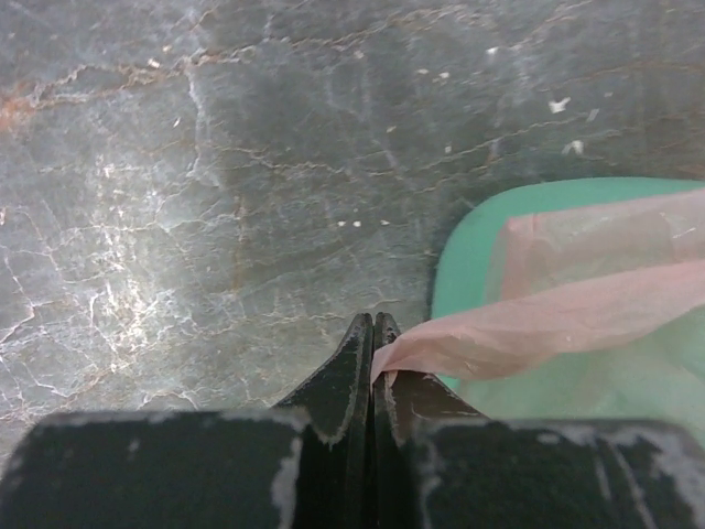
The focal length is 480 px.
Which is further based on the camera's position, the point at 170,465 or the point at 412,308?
the point at 412,308

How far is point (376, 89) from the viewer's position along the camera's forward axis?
0.675ft

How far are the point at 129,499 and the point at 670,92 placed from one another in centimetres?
30.8

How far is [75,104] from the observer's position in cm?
17.8

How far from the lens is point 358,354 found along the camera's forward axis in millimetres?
110

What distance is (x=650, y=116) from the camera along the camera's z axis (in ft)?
0.817

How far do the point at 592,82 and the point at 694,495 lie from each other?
0.827ft

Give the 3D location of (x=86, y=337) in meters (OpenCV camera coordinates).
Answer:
(-0.109, 0.030, 0.201)

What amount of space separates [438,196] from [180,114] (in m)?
0.118

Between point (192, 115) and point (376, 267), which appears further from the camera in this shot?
point (376, 267)

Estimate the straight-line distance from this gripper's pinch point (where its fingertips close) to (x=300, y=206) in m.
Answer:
0.082

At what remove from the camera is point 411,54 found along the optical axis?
206 millimetres

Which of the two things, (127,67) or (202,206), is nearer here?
(127,67)

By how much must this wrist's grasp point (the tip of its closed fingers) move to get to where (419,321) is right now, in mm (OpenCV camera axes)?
(28, 10, 95)

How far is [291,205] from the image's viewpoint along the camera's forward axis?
21.0 cm

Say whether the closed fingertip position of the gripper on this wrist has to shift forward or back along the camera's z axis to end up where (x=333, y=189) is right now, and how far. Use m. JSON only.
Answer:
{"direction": "forward", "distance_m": 0.063}

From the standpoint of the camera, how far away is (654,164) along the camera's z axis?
259 mm

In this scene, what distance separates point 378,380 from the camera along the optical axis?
0.307ft

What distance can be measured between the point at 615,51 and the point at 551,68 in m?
0.040

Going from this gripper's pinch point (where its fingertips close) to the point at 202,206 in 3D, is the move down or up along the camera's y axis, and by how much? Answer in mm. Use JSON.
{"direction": "up", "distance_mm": 43}

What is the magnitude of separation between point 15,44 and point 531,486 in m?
0.208

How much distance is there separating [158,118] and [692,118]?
27.8cm

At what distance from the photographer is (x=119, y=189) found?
0.622ft

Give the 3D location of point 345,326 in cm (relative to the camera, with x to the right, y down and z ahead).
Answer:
(-0.3, 3.0, 23.3)

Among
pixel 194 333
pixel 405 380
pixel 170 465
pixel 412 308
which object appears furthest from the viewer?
pixel 412 308

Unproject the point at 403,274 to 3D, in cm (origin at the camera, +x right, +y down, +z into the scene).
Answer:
(2.6, 0.5, 23.4)

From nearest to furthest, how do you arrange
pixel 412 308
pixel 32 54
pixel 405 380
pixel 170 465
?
pixel 170 465 → pixel 405 380 → pixel 32 54 → pixel 412 308
